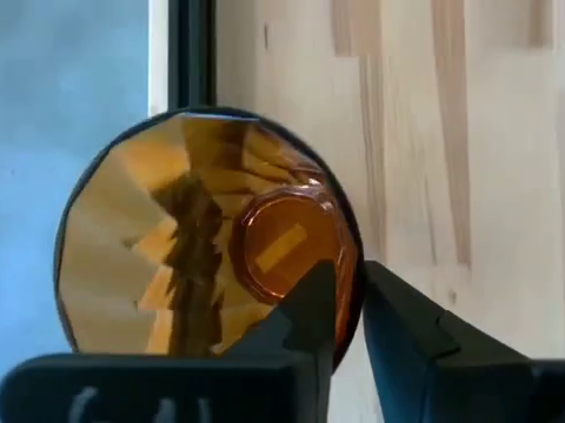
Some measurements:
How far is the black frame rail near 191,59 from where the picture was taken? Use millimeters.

216 millimeters

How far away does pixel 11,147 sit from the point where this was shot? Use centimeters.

140.0 centimeters

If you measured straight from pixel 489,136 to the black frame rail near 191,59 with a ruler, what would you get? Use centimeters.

16.6 centimeters

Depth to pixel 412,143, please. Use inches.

7.9 inches

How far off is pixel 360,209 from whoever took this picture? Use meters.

0.206 meters

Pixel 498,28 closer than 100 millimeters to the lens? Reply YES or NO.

NO

